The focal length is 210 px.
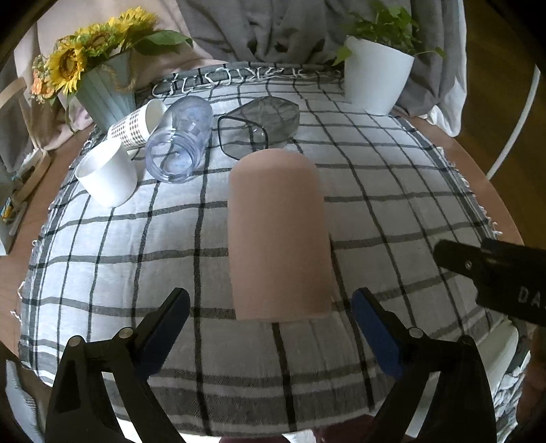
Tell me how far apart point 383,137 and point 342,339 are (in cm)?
30.6

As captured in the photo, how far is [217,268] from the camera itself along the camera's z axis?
0.163 metres

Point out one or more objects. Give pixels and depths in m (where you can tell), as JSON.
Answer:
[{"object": "grey glass", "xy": [263, 126]}, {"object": "pink cup", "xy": [276, 235], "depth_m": 0.114}, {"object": "dotted paper cup", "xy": [137, 124], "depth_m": 0.213}, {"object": "clear cup", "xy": [179, 140]}, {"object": "sunflower vase", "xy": [106, 92]}, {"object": "checked cloth", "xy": [392, 191], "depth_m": 0.213}]

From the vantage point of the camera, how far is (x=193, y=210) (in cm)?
19.5

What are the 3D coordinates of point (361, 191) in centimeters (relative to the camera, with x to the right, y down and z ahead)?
(10.0, -4.4, 21.2)

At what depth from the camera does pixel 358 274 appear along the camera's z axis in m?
0.161

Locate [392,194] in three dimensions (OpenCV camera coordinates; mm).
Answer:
(141, -43, 211)

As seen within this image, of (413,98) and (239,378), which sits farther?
(413,98)

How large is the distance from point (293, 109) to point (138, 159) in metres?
0.221

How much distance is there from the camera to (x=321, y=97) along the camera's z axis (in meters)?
0.358

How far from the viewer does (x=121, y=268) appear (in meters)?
0.159

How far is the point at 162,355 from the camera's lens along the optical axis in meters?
0.068

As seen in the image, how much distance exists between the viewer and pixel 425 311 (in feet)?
0.454

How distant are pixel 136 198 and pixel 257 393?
0.746 feet

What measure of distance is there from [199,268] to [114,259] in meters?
0.095

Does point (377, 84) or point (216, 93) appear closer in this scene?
point (377, 84)

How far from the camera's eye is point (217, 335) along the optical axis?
0.135 metres

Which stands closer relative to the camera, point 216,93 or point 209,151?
point 209,151
